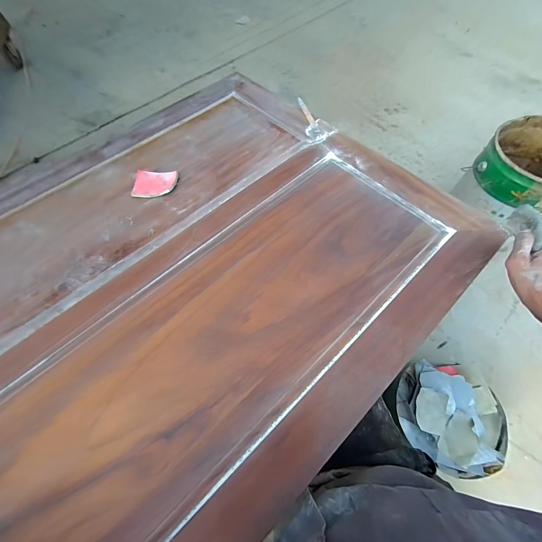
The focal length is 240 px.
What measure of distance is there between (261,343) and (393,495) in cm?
24.7

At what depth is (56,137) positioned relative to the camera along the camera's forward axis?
1.14 m

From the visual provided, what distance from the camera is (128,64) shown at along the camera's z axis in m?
1.46

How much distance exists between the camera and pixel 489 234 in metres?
0.48

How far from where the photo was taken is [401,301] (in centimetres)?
44.2

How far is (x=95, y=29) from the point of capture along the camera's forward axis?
1.54m

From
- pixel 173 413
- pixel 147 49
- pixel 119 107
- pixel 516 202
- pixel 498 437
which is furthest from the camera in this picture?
pixel 147 49

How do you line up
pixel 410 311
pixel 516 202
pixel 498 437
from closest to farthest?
pixel 410 311 → pixel 498 437 → pixel 516 202

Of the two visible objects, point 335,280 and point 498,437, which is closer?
point 335,280

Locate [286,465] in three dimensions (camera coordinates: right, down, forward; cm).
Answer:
(2.3, 27.8, 34.7)

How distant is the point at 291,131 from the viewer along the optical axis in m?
0.65

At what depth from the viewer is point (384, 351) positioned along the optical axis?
40.2cm

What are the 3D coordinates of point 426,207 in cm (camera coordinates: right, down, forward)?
(33.6, -13.8, 52.5)

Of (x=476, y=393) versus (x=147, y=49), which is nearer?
(x=476, y=393)

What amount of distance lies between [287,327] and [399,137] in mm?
1255

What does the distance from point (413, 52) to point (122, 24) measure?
6.333 feet

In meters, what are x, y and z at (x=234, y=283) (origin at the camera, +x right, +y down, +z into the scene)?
(-0.070, 0.023, 0.463)

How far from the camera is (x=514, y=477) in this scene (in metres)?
0.64

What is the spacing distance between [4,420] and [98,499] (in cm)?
19.5

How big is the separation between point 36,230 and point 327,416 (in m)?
0.69

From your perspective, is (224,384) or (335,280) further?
(335,280)

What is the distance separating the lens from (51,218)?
55.3 cm

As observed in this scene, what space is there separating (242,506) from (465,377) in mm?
666
